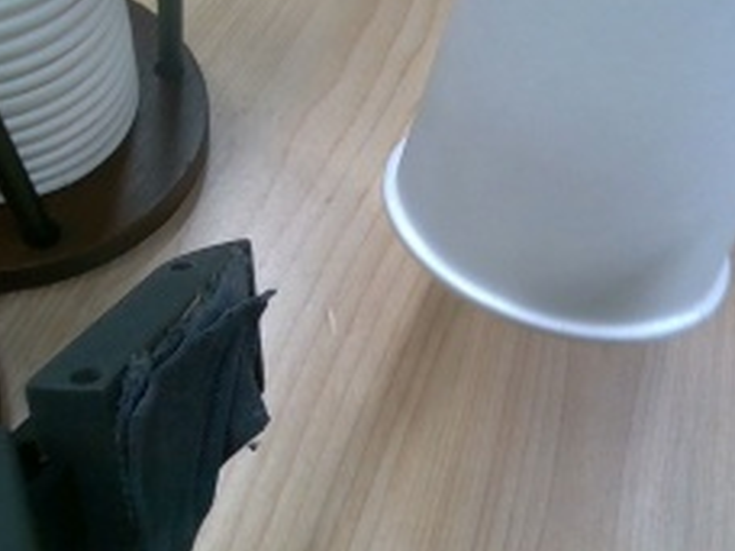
Q1. Which of the point at 259,542 and the point at 633,356 is at the greater distance from the camera? Format: JSON
A1. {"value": "point at 633,356"}

Q2. Say the depth of the point at 156,259. (Unit: meters) No need to be exact. Format: JSON
A2. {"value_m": 0.20}

Q3. What's the distance from my viewpoint to the point at 717,523 (meters)? No need to be exact. Format: JSON
A3. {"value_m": 0.18}

Q4. What distance separates the point at 630,491 from the camera (meters)? No need to be exact. Format: JSON
A4. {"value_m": 0.18}

Q5. what is distance of the point at 643,462 to the camera
(Unit: meters) No need to be exact. Format: JSON
A5. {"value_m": 0.19}

Q6. Work out how far the point at 114,217 is from the camera's viewpoint. (Unit: meters) No need to be exact. Format: JSON
A6. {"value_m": 0.19}

